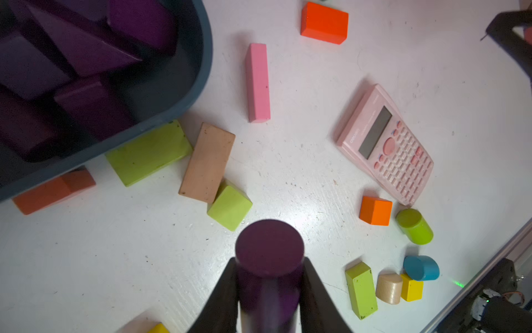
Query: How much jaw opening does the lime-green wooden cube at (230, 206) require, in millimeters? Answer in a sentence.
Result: The span of the lime-green wooden cube at (230, 206) from edge to edge is 31mm.
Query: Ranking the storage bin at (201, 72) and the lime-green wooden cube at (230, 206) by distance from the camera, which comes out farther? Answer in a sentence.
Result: Of the storage bin at (201, 72) and the lime-green wooden cube at (230, 206), the one sitting further away is the lime-green wooden cube.
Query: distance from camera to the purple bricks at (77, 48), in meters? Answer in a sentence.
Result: From where the picture was taken, the purple bricks at (77, 48) is about 0.118m away.
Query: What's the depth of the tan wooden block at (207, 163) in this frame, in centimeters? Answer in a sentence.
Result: The camera sees the tan wooden block at (207, 163) at a depth of 15.2cm.
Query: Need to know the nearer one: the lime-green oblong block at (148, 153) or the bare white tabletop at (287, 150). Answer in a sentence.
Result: The lime-green oblong block at (148, 153) and the bare white tabletop at (287, 150) differ in depth, and the closer of them is the lime-green oblong block.
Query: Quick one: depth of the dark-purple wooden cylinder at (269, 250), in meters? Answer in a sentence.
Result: The distance between the lens and the dark-purple wooden cylinder at (269, 250) is 0.072m.
